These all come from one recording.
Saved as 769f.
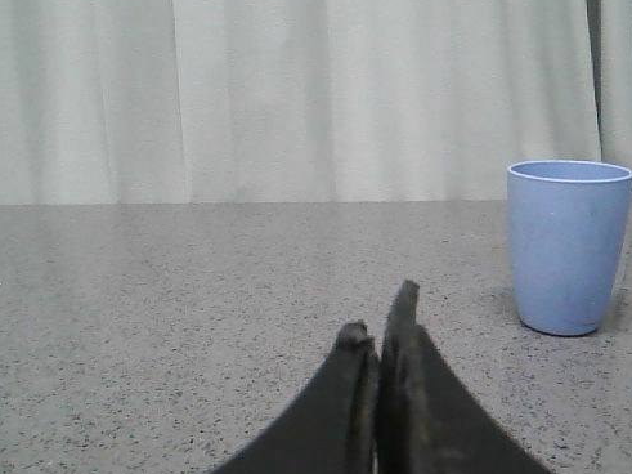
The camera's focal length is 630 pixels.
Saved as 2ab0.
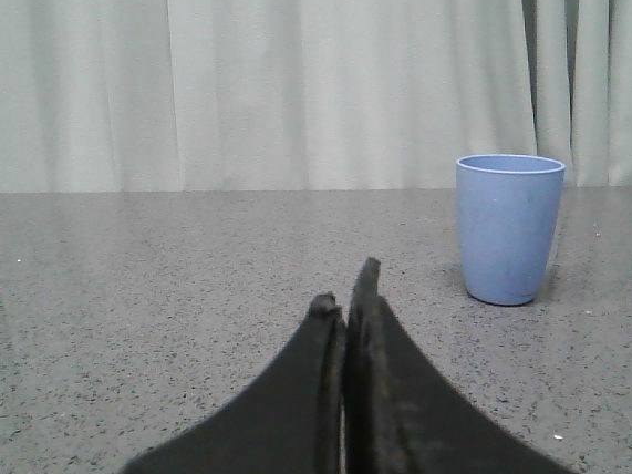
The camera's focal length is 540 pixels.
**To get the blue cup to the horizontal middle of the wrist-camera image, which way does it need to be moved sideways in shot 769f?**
Left

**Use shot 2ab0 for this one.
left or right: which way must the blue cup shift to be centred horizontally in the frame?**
Left

